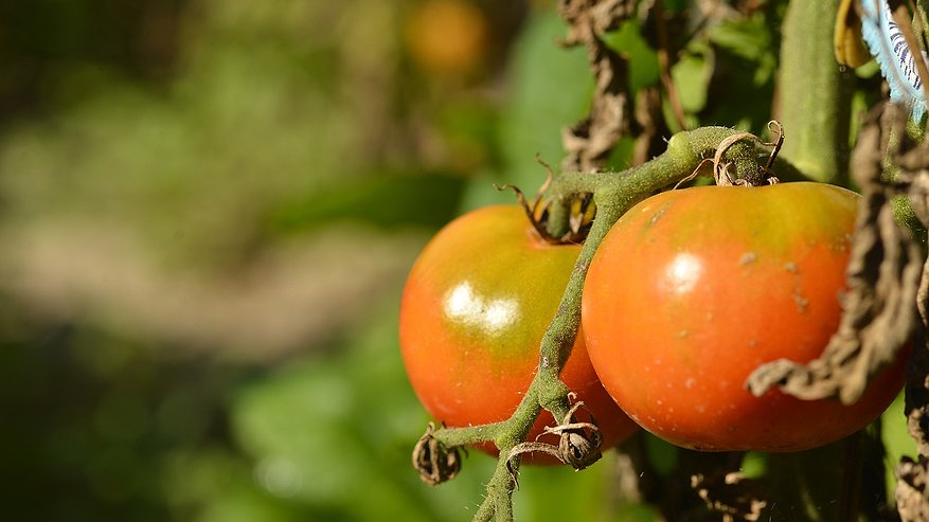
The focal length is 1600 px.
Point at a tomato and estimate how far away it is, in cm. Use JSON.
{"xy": [725, 313], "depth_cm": 33.1}
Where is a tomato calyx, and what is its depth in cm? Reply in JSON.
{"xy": [545, 214], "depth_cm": 42.3}
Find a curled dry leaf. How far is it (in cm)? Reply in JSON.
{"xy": [865, 294], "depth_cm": 31.7}
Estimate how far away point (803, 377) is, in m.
0.321
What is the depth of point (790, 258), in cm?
33.1
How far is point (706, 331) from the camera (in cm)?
33.4
